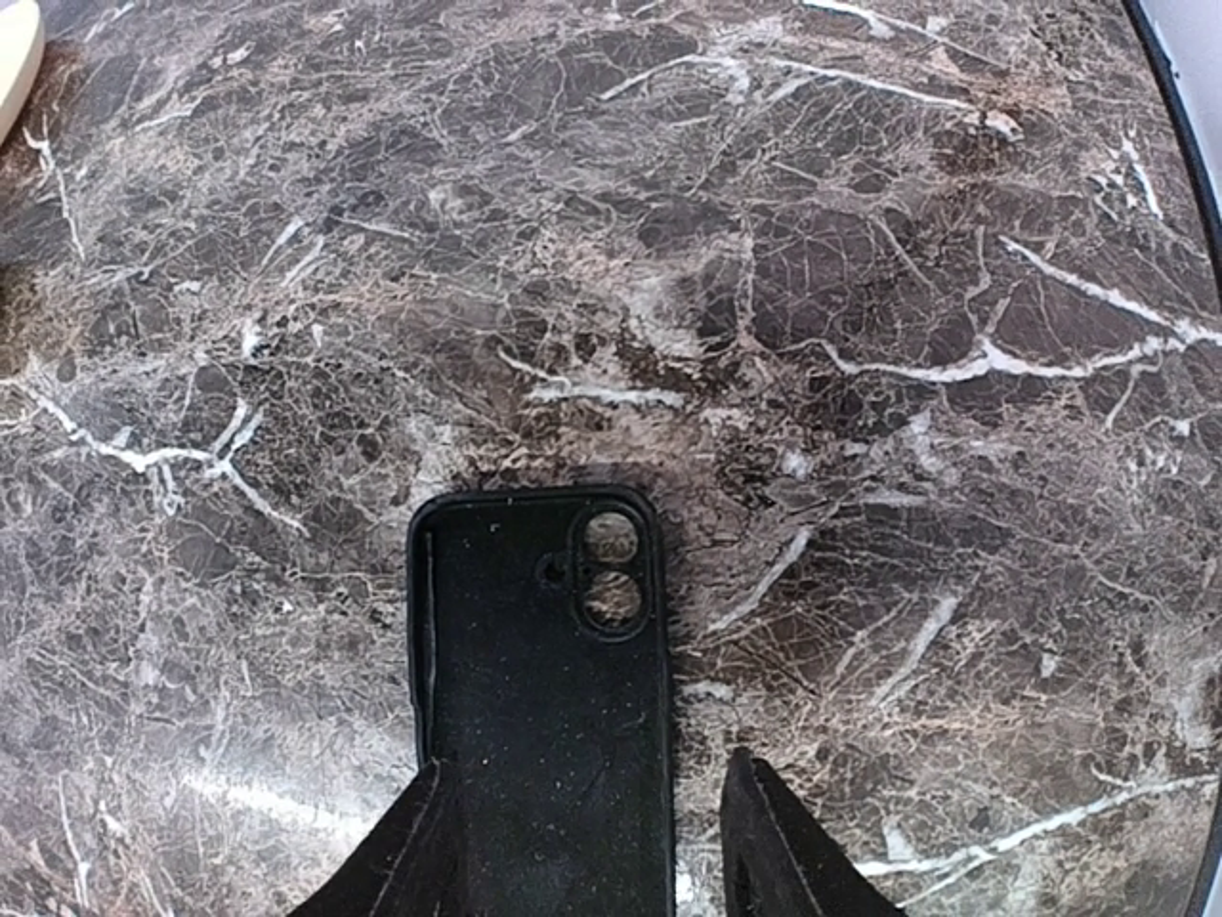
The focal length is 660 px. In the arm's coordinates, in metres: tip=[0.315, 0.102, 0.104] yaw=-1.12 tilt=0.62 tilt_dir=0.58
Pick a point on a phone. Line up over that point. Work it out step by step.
Phone: pixel (537, 597)
Going straight down, the gripper lands at: (625, 690)
Error right in the picture ≈ -0.027 m
Error up in the picture ≈ 0.027 m
Picture right, in the arm's axes = (cos(yaw), sin(yaw)) = (cos(-1.12), sin(-1.12)) = (0.436, -0.900)
Picture up, in the arm's axes = (-sin(yaw), cos(yaw)) = (0.900, 0.436)
Move = error right · picture right + error up · picture up = -0.027 · (0.436, -0.900) + 0.027 · (0.900, 0.436) = (0.013, 0.036) m
New position = tip + move = (0.315, 0.102) + (0.013, 0.036) = (0.328, 0.138) m
Distance to move = √(0.013² + 0.036²) = 0.038 m
Lined up to begin with (within 0.02 m)? 0.038 ≥ 0.02, so no
